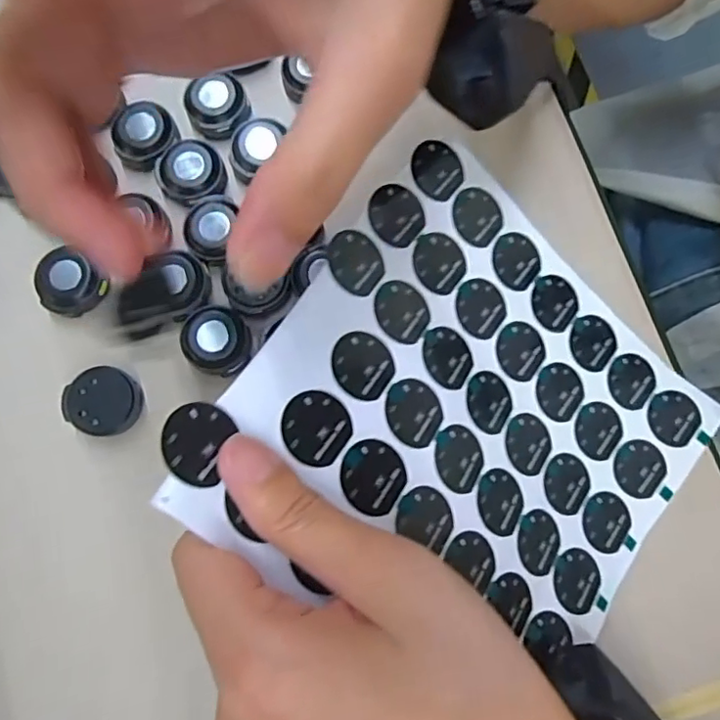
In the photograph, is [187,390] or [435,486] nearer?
[435,486]

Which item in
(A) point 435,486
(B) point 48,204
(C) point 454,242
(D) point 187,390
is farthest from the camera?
(D) point 187,390

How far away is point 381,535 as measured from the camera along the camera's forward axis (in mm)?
162

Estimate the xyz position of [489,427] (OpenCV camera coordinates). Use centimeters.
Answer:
(5.0, 2.6, 22.6)

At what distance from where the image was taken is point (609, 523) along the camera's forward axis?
0.246 m

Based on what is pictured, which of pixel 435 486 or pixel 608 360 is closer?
pixel 435 486

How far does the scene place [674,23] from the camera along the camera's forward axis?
0.992ft

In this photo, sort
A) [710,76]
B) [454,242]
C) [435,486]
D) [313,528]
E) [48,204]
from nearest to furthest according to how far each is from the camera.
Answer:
[48,204], [313,528], [435,486], [454,242], [710,76]

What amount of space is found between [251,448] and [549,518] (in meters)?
0.130

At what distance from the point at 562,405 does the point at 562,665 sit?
9.8cm

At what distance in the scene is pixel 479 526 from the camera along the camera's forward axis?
0.212 meters

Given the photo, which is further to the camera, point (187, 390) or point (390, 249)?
point (187, 390)

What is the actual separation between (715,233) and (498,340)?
0.554 feet

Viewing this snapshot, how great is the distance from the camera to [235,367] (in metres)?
0.261

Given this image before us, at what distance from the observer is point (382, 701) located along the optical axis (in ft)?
0.435

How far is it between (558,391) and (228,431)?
142mm

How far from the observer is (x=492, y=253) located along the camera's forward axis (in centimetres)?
24.1

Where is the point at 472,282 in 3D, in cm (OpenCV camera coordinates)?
(4.6, -3.1, 23.6)

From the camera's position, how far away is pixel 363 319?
0.208 meters

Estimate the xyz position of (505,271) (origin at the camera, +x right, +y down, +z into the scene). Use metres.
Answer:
(0.060, -0.037, 0.243)

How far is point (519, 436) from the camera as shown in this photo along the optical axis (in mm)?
233

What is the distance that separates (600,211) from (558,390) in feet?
0.316

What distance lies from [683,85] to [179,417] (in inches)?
16.40
